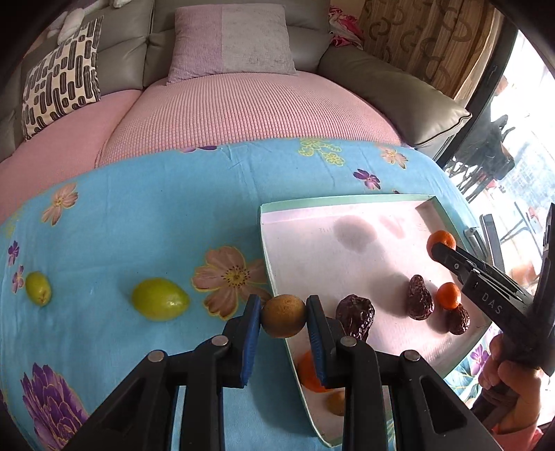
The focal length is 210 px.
nearer the camera? the blue flowered cloth at (139, 215) or the point at (144, 331) The point at (144, 331)
How far from the camera would you say the point at (124, 310) is? A rough figure will do. 158 mm
Q: distance between the blue flowered cloth at (139, 215) and the sofa at (243, 104)? A rough figure will do. 313 mm
Check whether the distance from the camera to the sofa at (243, 104) is below 600 mm. Yes
Which of the point at (308, 396) or the tray at (346, 257) is the shorter distance from the camera? The point at (308, 396)
the depth at the point at (113, 294)? A rough figure will do. 162 mm
Which one is more distant from the lens: the point at (354, 97) or the point at (278, 355)? The point at (354, 97)
